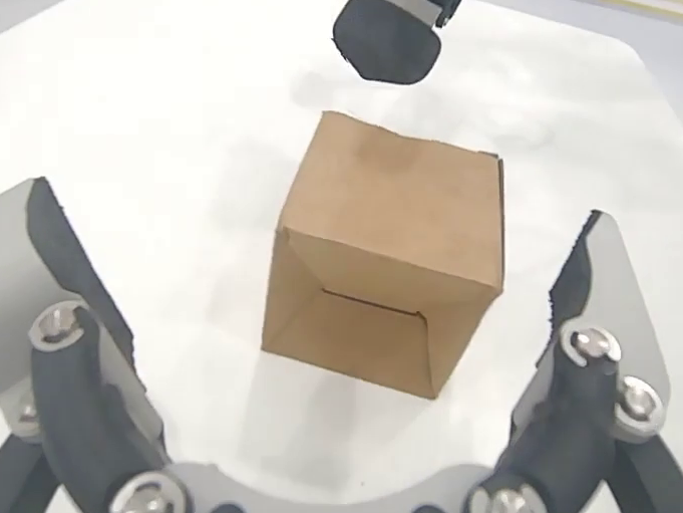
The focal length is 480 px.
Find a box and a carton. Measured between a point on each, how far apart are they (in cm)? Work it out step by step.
Box: pixel (318, 245), depth ≈ 16.3 cm
Carton: pixel (388, 245), depth ≈ 16.3 cm
Difference across the image ≈ 2.4 cm
Depth difference = 16.3 − 16.3 = 0.0 cm
Distance = √(difference across the image² + depth difference²) = √(2.4² + 0.0²) = 2.4 cm
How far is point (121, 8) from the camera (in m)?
0.443
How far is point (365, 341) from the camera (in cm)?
19.4
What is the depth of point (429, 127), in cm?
37.2
